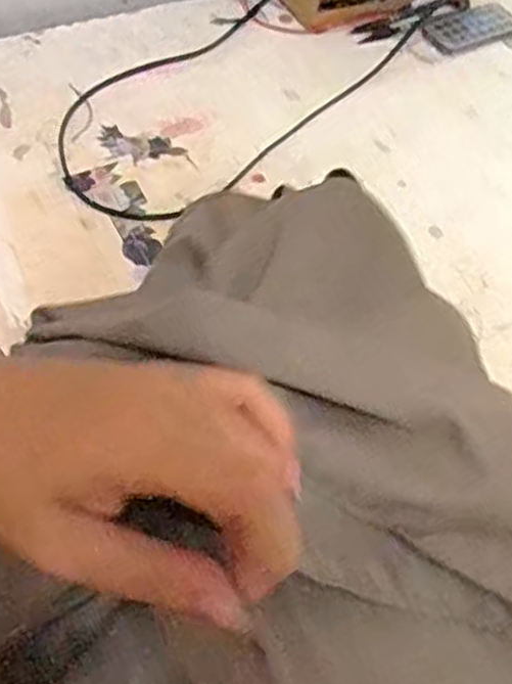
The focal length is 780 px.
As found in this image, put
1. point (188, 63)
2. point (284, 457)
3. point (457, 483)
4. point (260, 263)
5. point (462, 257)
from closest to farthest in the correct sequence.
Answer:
point (284, 457) → point (457, 483) → point (260, 263) → point (462, 257) → point (188, 63)

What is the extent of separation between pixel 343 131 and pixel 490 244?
135mm

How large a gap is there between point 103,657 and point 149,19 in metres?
0.487

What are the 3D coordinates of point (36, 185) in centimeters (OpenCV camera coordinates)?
(-14.8, -10.5, 51.2)

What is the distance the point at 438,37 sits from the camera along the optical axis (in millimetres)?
636

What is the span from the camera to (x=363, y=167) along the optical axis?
0.547 metres

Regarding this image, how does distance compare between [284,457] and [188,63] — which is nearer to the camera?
[284,457]

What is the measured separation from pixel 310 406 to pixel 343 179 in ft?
0.629

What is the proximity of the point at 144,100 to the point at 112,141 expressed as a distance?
0.048 m

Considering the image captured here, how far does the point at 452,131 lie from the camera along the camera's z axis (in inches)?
22.88

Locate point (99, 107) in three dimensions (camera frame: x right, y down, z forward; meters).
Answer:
(-0.114, -0.171, 0.557)

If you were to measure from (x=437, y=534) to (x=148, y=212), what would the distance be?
0.974 feet

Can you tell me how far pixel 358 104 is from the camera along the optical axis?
58.8 centimetres

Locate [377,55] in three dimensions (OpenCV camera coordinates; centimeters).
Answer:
(9.7, -23.0, 62.2)

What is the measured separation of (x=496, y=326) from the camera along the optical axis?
48.7cm

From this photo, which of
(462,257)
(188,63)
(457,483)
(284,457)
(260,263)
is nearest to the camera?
(284,457)

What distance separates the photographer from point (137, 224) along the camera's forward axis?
501mm

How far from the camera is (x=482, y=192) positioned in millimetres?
552

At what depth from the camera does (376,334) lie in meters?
0.338

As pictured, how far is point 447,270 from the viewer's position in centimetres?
50.4

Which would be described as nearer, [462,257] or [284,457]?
[284,457]

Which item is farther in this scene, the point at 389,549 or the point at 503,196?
the point at 503,196

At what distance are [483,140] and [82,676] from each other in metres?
0.451
